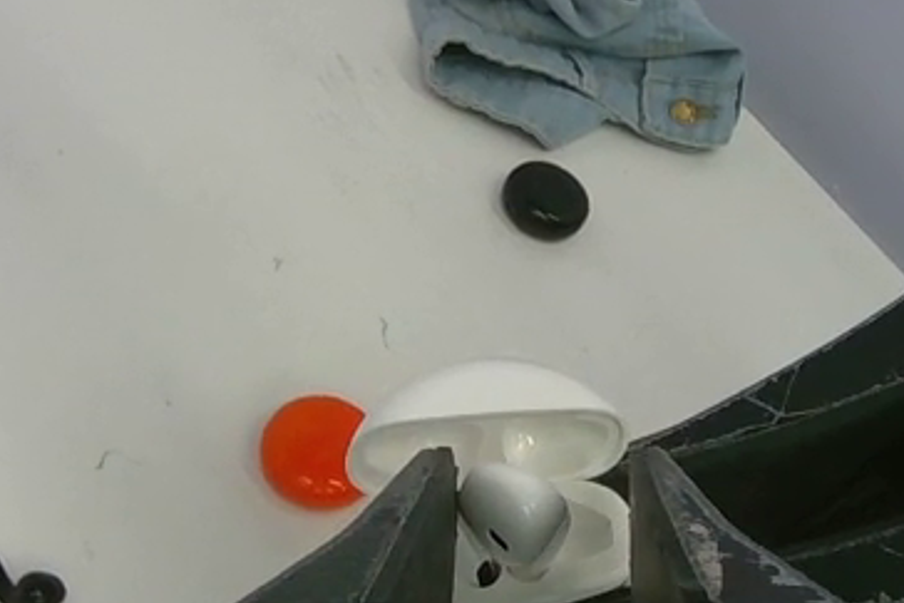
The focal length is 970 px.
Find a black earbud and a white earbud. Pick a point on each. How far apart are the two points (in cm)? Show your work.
Black earbud: pixel (36, 594), depth: about 32.1 cm
White earbud: pixel (517, 514), depth: about 15.4 cm
Gap across the image: about 17.7 cm
Depth gap = 32.1 - 15.4 = 16.7 cm
Distance = sqrt(gap across the image^2 + depth gap^2) = sqrt(17.7^2 + 16.7^2) = 24.3 cm
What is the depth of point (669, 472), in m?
0.130
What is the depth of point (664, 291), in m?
0.549
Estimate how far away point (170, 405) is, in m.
0.387
